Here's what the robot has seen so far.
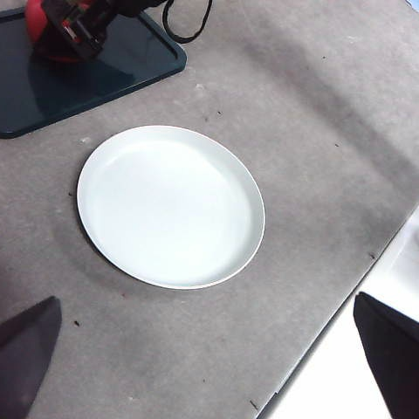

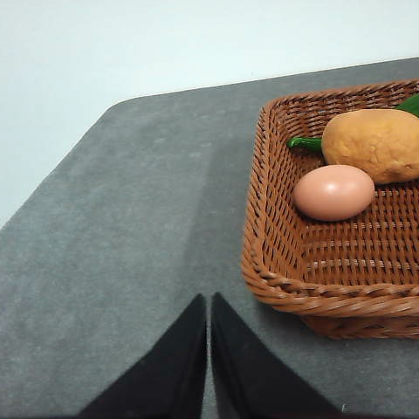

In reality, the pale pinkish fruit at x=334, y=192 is 60 millimetres wide.
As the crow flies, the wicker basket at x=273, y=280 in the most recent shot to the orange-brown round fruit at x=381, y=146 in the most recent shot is 167 millimetres.
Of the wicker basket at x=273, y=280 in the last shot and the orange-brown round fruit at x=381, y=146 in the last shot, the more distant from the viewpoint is the orange-brown round fruit.
